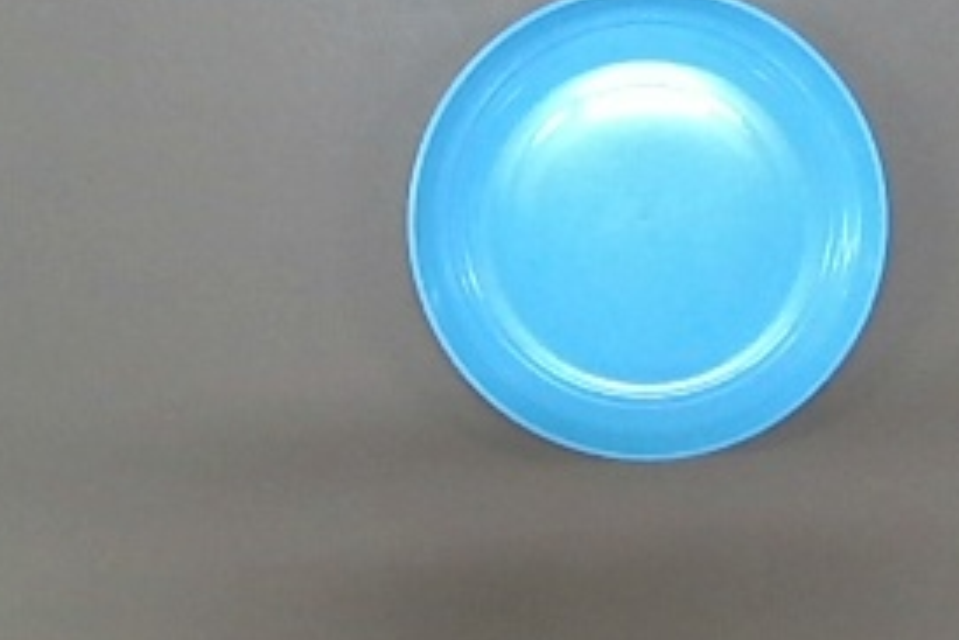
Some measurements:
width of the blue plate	19.9 cm.
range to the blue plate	57.7 cm.
